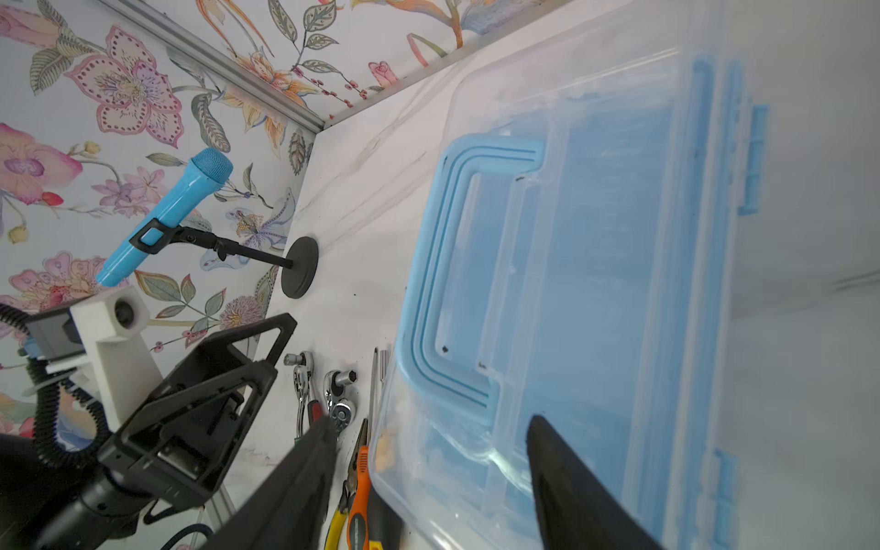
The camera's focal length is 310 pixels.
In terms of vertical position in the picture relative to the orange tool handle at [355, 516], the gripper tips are further up.
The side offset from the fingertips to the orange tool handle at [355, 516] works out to 0.069 metres left.
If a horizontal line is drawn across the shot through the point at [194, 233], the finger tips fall below it.
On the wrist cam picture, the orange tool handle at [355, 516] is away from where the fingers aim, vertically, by 0.263 metres down.
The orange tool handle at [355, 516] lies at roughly 0.305 metres from the camera.
